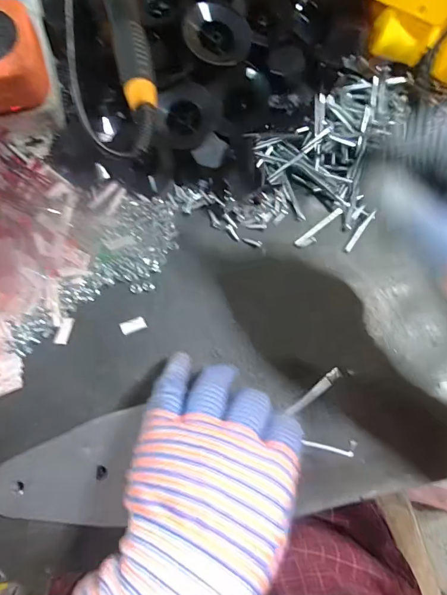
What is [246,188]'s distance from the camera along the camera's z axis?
1.014ft

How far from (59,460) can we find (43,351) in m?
0.073

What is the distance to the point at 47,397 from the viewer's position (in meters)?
0.268

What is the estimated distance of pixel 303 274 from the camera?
30.2 centimetres

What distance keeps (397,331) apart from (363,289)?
0.134 ft

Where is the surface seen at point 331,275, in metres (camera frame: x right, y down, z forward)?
(0.083, -0.017, 0.304)

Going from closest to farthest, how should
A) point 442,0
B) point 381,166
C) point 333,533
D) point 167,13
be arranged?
point 381,166 → point 442,0 → point 167,13 → point 333,533

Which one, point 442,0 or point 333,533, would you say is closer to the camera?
point 442,0

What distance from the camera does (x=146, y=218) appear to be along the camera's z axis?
0.980 ft

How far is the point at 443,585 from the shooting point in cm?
97.4

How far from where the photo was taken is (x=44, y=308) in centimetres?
27.1

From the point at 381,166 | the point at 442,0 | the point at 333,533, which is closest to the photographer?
the point at 381,166

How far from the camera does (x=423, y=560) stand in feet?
1.713

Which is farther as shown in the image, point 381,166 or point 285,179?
point 285,179

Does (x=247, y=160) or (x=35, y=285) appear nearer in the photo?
(x=35, y=285)

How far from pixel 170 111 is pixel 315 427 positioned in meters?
0.249

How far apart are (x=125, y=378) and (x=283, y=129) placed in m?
0.226

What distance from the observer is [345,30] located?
0.941ft

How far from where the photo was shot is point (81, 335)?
279mm

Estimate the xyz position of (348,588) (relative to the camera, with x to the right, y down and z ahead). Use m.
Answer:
(0.101, 0.236, 0.321)

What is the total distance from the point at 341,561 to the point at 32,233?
1.233 ft

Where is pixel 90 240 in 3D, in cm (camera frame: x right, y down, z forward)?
(-9.5, -4.1, 28.4)

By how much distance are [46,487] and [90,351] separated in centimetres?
8.9
